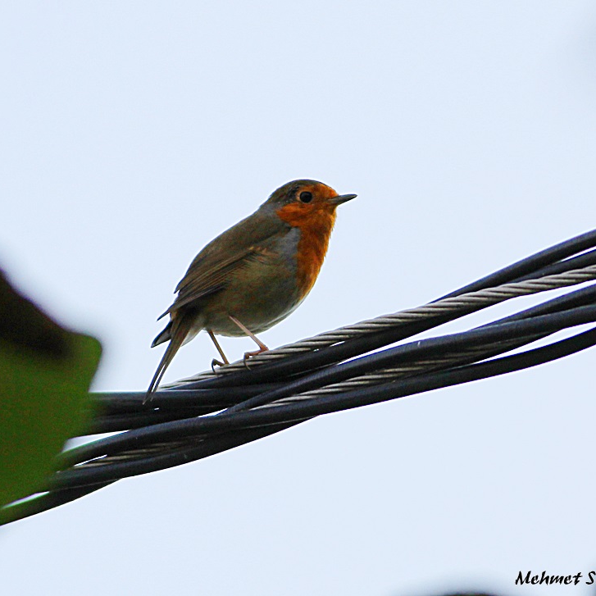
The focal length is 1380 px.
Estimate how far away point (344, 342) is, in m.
0.45
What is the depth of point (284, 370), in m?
0.46
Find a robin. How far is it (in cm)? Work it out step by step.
Location: (252, 270)
Opposite edges: (145, 398), (334, 191)
Apparent size = sqrt((334 - 145)^2 + (398 - 191)^2) = 280 px
Actual size: about 13.0 cm
Distance from the camera = focal length * actual size / apparent size = 1380 * 13.0 / 280 = 64.1 cm
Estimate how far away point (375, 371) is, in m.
0.44
